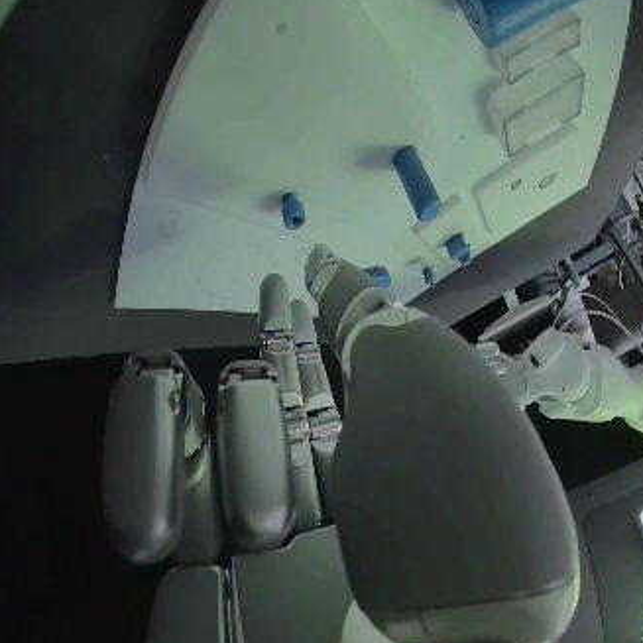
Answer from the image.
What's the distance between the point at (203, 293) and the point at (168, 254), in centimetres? It comes to 5.9 centimetres.
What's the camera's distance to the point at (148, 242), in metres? Approximately 0.157 metres.
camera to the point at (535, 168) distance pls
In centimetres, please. 18.5 centimetres, roughly.
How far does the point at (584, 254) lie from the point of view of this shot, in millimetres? 868 millimetres, roughly.
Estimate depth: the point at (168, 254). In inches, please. Looks like 6.9 inches.
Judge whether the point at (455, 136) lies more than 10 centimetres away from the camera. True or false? True.
